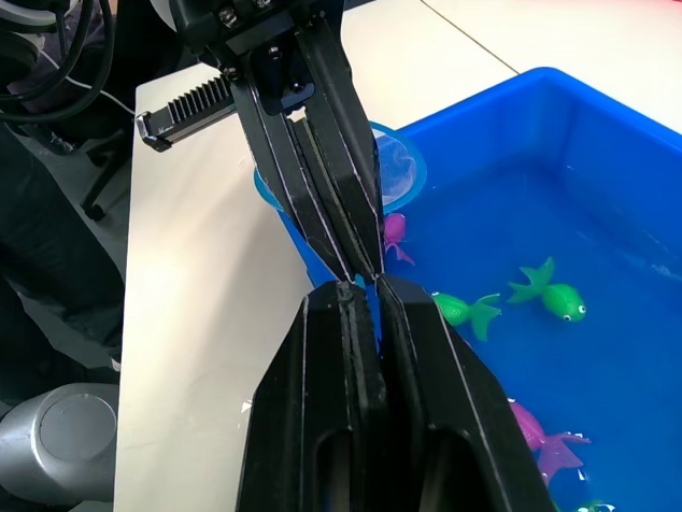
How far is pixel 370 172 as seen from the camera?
109 millimetres

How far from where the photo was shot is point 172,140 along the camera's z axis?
15.2cm

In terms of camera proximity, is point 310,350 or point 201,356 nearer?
point 310,350

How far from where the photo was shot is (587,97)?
24.0cm

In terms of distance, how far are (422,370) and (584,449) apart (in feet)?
0.536

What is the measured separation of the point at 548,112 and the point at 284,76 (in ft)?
0.703

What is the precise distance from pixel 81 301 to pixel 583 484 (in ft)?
3.009

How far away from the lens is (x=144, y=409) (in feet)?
0.850

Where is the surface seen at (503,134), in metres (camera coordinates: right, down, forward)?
(0.111, -0.082, 0.284)

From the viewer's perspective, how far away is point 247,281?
1.021 ft

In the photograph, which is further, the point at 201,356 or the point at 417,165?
the point at 201,356

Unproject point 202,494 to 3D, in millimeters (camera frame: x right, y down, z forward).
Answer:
(-74, 128, 224)

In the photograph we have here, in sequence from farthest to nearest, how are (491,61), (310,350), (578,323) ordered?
(491,61) > (578,323) > (310,350)

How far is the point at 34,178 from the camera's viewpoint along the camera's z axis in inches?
27.88

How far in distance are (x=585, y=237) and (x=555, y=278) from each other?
3.7 cm

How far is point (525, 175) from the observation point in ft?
0.968

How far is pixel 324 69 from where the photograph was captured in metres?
0.118
